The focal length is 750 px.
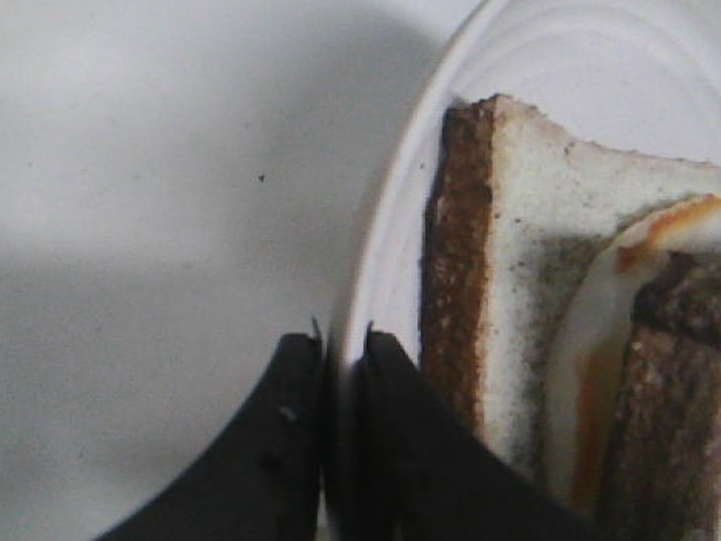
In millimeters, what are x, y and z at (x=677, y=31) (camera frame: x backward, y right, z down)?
(-193, 81, -61)

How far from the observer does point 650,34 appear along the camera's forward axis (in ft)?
0.626

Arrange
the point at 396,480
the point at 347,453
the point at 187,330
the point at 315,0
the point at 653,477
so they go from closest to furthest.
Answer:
1. the point at 396,480
2. the point at 347,453
3. the point at 653,477
4. the point at 187,330
5. the point at 315,0

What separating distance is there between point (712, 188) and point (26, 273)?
0.162 metres

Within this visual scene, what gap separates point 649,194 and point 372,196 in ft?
0.238

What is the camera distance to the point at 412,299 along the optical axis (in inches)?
5.93

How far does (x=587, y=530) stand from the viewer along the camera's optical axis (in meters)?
0.072

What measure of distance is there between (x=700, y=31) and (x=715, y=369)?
4.18 inches

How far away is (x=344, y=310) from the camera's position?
115mm

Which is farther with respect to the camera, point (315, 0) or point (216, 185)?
point (315, 0)

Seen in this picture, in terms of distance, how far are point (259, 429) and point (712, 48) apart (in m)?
0.170

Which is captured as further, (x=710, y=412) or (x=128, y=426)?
(x=128, y=426)

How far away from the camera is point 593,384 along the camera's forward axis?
0.477 feet

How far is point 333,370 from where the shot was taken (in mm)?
114

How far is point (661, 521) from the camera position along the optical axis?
13.2cm

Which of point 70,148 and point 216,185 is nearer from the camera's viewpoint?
point 70,148

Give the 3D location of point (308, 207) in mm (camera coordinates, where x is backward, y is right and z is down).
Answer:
(-257, -18, -22)

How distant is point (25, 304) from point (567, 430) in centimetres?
12.7

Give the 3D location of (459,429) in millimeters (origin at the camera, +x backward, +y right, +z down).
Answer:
(-91, 12, 18)

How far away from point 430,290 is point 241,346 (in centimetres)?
9.4

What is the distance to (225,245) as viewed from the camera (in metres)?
0.230

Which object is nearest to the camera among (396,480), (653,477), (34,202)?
(396,480)

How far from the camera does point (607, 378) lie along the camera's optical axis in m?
0.144
